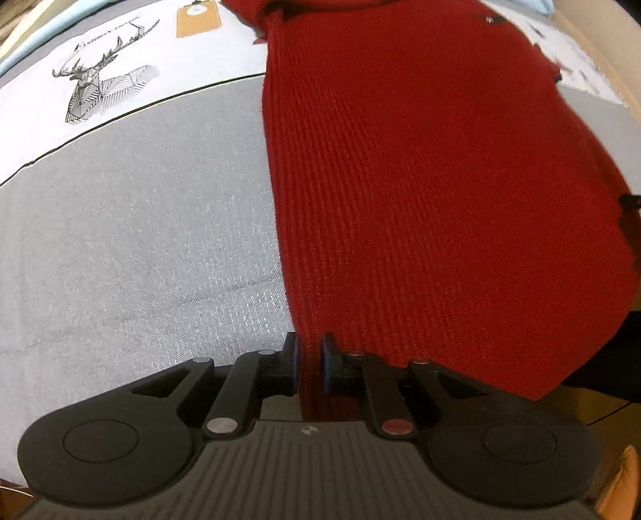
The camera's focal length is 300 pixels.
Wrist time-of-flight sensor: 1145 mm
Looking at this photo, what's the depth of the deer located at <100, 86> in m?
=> approximately 0.236m
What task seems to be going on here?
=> Handling or folding a garment
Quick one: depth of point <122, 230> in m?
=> approximately 0.191m
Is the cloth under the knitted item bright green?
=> No, the cloth under the knitted item is mostly grey, with white parts.
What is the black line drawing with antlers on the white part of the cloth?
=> It is a picture of a deer.
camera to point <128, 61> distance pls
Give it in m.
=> approximately 0.250m
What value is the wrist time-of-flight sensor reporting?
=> 1145 mm
